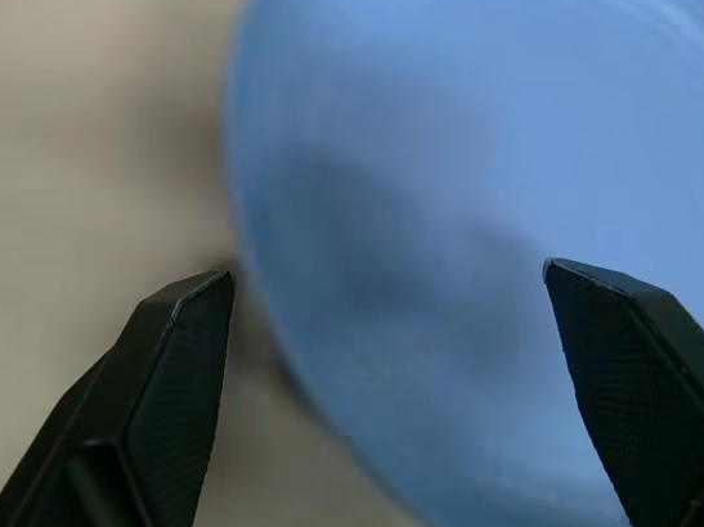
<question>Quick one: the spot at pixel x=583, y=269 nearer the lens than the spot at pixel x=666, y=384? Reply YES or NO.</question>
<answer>NO</answer>
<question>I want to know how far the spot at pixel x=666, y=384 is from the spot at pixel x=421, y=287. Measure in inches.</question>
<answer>2.2</answer>
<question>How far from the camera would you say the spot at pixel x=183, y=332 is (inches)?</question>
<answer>2.9</answer>
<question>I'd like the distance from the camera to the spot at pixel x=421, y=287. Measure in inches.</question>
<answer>4.5</answer>
